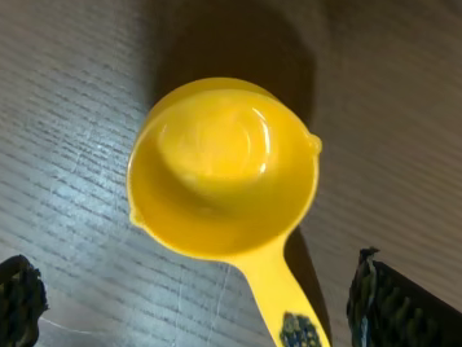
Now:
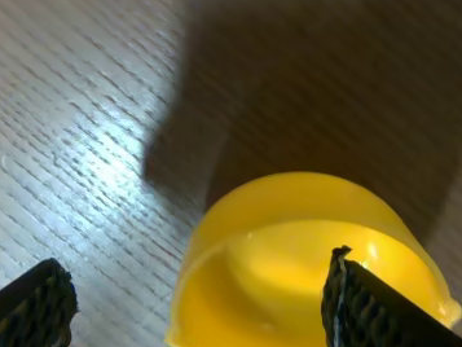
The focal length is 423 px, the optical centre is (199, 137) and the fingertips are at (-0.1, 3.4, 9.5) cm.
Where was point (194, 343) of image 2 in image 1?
[154, 221]
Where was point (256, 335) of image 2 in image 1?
[203, 219]
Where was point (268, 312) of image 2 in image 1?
[206, 199]
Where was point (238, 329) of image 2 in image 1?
[188, 211]
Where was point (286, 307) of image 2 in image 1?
[220, 194]
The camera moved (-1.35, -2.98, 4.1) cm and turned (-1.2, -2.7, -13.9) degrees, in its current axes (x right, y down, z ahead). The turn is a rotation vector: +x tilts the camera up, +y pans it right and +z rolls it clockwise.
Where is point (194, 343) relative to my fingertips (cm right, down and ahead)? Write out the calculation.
Same point in image 1: (154, 221)
Lens distortion: small
Without the rotation = (154, 221) rotated by (1.2, 2.7, 13.9) degrees = (156, 201)
Disparity in y = 201 - 343 = -142 px
Pixels from centre = 201 - 137 = 64 px
Depth = (focal length × move down - pixels from centre × move ahead) / disparity = (423 × (-2.98) - 64 × 4.1) / (-142) = (-1260.54 - 262.4) / (-142) = -1522.94 / (-142) = 10.7 cm
Right of the camera = (x - centre x) × depth / focal length = (194 - 199) × 10.7 / 423 = -0.1 cm
Down from the camera = (y - centre y) × depth / focal length = (343 - 137) × 10.7 / 423 = 5.2 cm
From the fingertips = (right, down, depth) - fingertips = (-0.1, 5.2, 10.7) - (-0.1, 3.4, 9.5) = (0.0, 1.8, 1.2) cm
Between the fingers? no
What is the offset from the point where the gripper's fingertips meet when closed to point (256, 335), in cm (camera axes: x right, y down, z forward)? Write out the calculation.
Same point in image 1: (203, 219)
Lens distortion: small
Without the rotation = (203, 219) rotated by (1.2, 2.7, 13.9) degrees = (204, 211)
Disparity in y = 211 - 335 = -124 px
Pixels from centre = 211 - 137 = 74 px
Depth = (focal length × move down - pixels from centre × move ahead) / disparity = (423 × (-2.98) - 74 × 4.1) / (-124) = (-1260.54 - 303.4) / (-124) = -1563.94 / (-124) = 12.6 cm
Right of the camera = (x - centre x) × depth / focal length = (256 - 199) × 12.6 / 423 = 1.7 cm
Down from the camera = (y - centre y) × depth / focal length = (335 - 137) × 12.6 / 423 = 5.9 cm
From the fingertips = (right, down, depth) - fingertips = (1.7, 5.9, 12.6) - (-0.1, 3.4, 9.5) = (1.8, 2.5, 3.1) cm
Between the fingers? no
